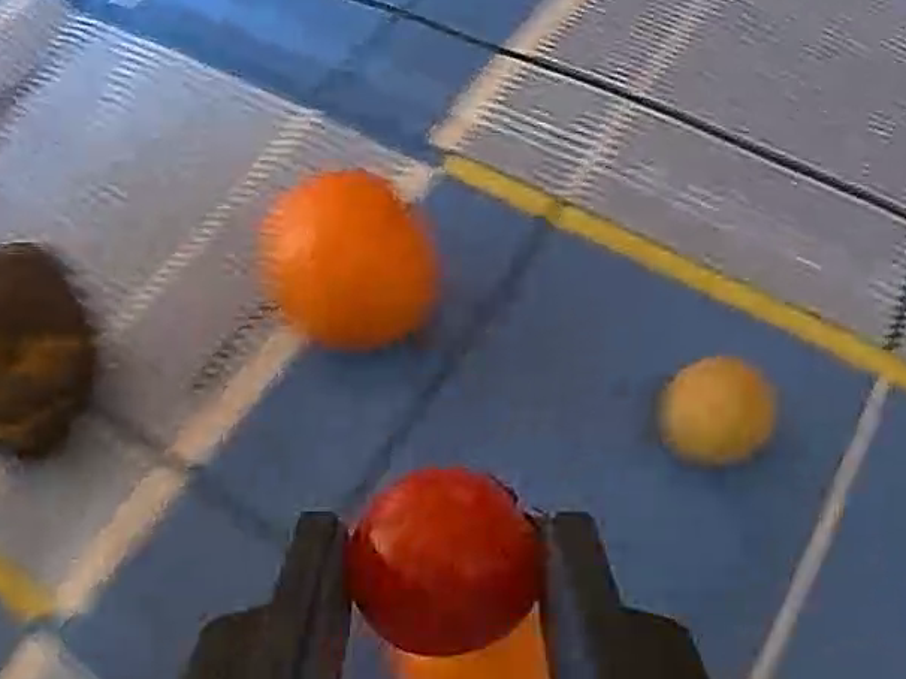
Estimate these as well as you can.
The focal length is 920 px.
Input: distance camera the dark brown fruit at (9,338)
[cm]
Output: 19.3 cm
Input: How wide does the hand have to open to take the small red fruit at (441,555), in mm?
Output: 25 mm
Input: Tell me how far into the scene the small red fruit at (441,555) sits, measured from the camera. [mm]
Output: 112 mm
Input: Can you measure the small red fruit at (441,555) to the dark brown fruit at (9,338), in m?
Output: 0.130 m
